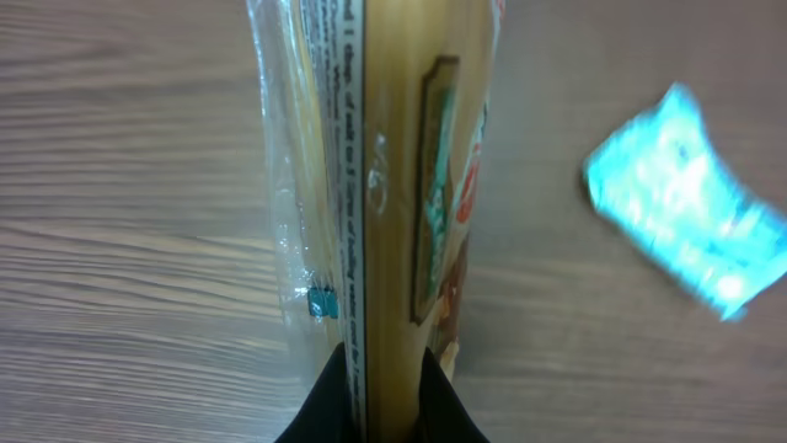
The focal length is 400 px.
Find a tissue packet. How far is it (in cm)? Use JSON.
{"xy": [665, 188], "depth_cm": 25.1}
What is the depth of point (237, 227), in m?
0.262
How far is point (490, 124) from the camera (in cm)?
25.7
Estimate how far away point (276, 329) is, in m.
0.265
